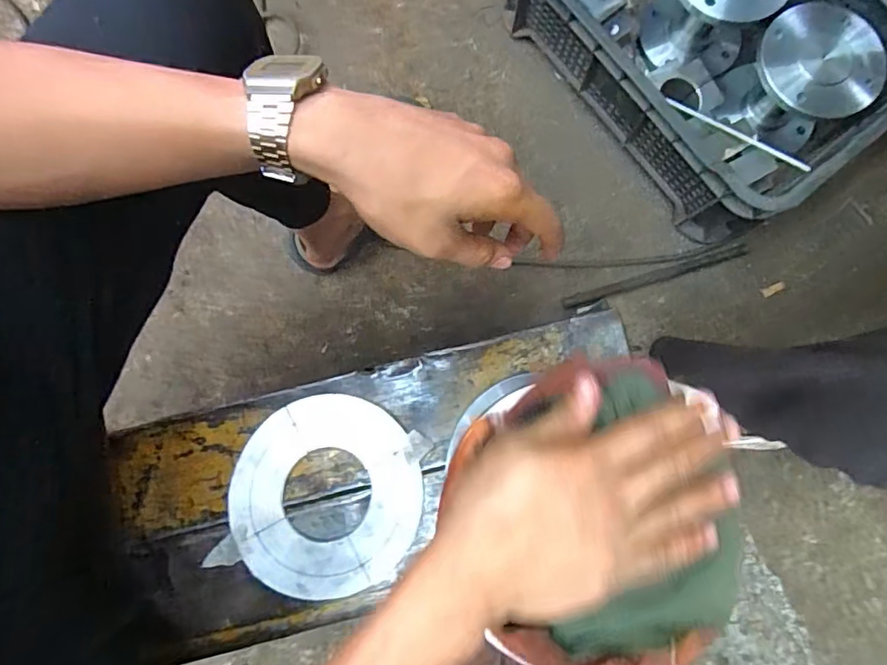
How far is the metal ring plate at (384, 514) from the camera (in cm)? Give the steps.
Edges: (321, 393), (321, 602)
True size ≈ 17.9 cm
Size in pixels = 602 - 393 = 209 px
Focal length ≈ 540 px
Depth = focal length * true size / size in pixels = 540 * 17.9 / 209 = 46.2 cm
